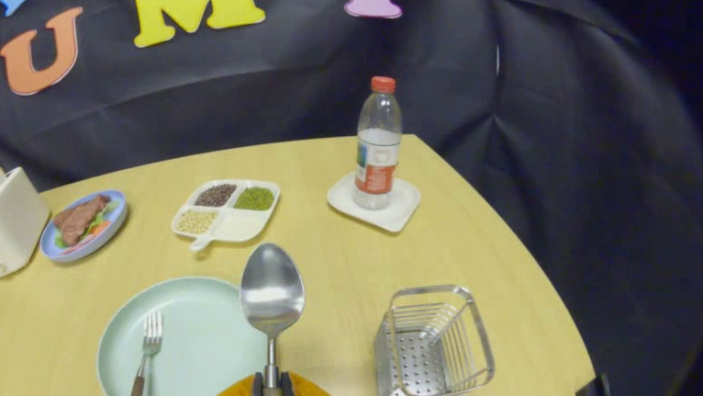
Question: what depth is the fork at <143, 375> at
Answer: ~18cm.

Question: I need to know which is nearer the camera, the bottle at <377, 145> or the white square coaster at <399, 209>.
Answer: The bottle.

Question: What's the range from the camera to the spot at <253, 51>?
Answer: ~67cm.

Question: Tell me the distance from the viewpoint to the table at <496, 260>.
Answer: ~39cm.

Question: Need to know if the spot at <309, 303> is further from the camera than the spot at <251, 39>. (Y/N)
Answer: N.

